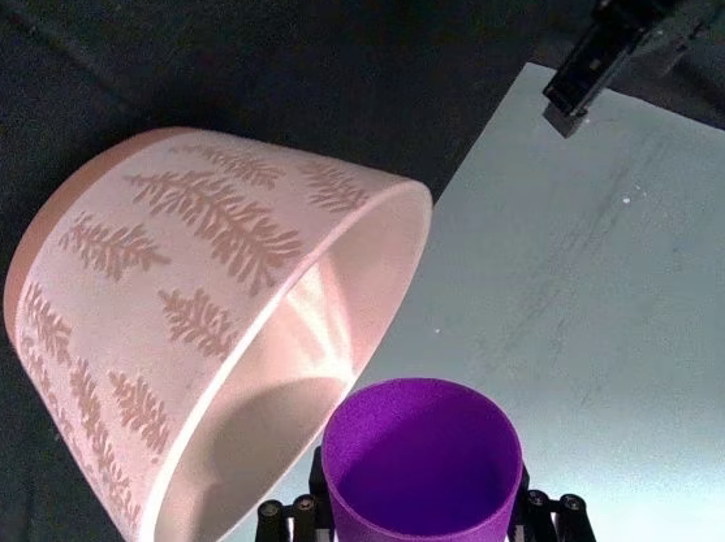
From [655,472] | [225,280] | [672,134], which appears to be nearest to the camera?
[225,280]

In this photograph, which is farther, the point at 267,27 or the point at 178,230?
the point at 267,27

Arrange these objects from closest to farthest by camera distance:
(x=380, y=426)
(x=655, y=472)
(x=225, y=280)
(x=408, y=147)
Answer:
(x=225, y=280), (x=380, y=426), (x=408, y=147), (x=655, y=472)

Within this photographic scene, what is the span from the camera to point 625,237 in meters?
0.754

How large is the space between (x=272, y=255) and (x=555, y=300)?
28.36 inches

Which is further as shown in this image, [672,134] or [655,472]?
[672,134]

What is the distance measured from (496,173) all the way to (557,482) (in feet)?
1.551

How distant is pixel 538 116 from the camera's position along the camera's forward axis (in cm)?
81.2

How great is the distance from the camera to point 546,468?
72.2 cm

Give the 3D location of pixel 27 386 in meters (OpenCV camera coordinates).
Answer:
(-0.110, 0.038, 0.171)

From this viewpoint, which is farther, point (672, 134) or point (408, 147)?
point (672, 134)

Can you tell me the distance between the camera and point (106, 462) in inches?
4.59

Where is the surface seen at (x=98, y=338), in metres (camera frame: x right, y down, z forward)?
(-0.060, 0.015, 0.117)

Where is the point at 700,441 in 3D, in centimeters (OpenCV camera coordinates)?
(47.0, 23.7, 68.8)

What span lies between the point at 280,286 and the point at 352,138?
0.190 meters

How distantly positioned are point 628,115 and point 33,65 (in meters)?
0.852

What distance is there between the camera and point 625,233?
2.477 feet

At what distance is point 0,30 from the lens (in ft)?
0.352

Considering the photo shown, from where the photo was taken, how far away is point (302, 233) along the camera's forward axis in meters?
0.112

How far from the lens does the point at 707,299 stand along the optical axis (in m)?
0.718

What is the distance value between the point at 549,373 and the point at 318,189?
0.702m

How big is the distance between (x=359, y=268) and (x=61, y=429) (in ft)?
0.388

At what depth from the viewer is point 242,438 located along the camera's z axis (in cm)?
20.2
